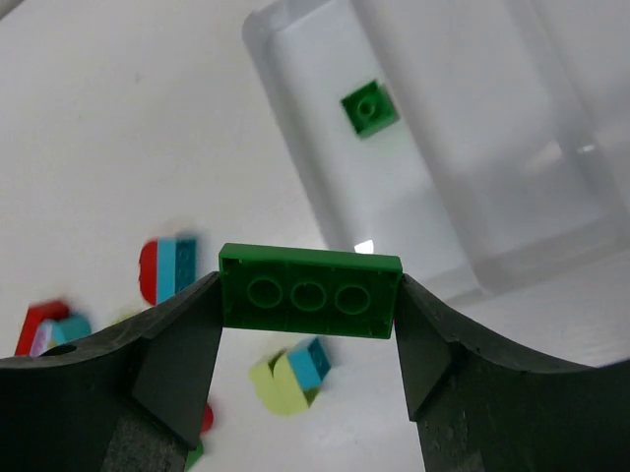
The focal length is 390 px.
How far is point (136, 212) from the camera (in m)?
0.383
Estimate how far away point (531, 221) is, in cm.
28.5
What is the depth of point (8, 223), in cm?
43.2
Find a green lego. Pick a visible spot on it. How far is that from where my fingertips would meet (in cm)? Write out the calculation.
Where the fingertips would meet: at (308, 282), depth ≈ 14.9 cm
Green lego: at (279, 289), depth ≈ 14.0 cm
Ahead = object depth - fingertip depth = 14.0 - 14.9 = -0.9 cm
Right of the fingertips ≈ -1.0 cm
Down from the fingertips ≈ 0.1 cm
Total distance = √(ahead² + right² + down²) = √((-0.9)² + (-1.0)² + 0.1²) = 1.3 cm
